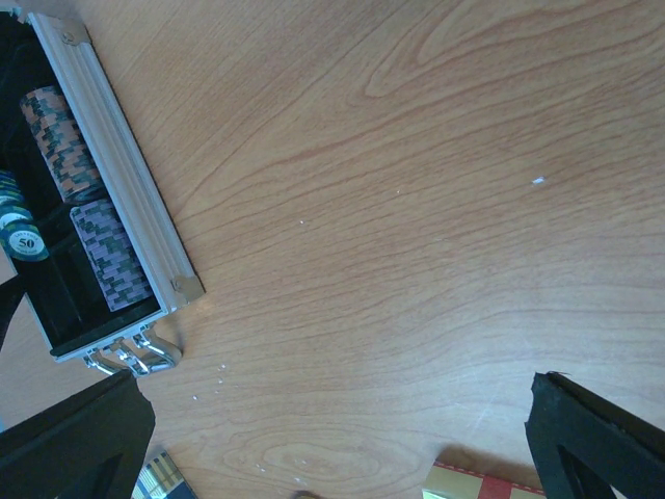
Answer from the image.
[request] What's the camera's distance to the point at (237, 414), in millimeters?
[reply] approximately 297 mm
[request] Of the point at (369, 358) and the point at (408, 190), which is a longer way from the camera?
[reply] the point at (369, 358)
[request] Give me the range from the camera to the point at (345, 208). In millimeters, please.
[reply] approximately 202 mm
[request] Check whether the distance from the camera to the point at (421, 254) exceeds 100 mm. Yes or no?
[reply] yes
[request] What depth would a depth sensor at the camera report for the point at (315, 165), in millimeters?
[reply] approximately 205 mm
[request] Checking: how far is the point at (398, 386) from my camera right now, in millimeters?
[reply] approximately 213 mm
